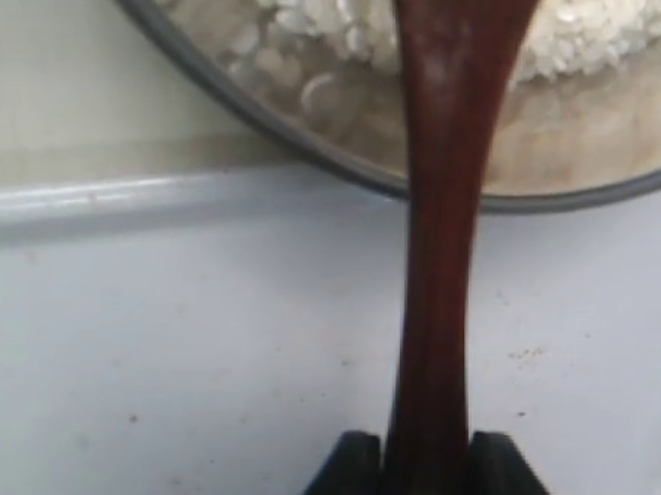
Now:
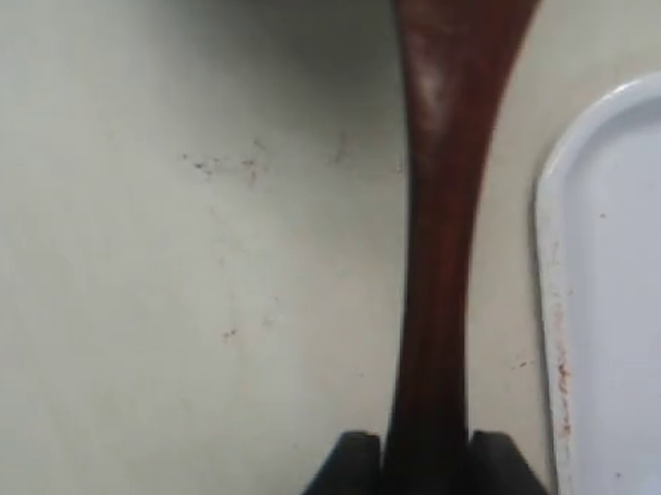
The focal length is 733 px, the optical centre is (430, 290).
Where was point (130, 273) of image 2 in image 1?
out of view
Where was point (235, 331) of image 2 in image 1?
out of view
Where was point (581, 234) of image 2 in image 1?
out of view
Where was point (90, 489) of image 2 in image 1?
out of view
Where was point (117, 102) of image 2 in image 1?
out of view
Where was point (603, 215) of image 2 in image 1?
out of view
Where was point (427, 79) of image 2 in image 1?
moved
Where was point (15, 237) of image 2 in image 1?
out of view
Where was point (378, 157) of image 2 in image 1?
out of view
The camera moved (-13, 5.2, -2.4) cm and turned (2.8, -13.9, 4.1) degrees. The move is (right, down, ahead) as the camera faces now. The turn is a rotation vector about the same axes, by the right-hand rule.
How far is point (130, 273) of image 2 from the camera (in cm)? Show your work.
Same point in image 1: out of view, so can't triangulate
Estimated depth: about 19.5 cm
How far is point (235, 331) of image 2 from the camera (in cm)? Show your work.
Same point in image 1: out of view, so can't triangulate
Estimated depth: about 20.9 cm
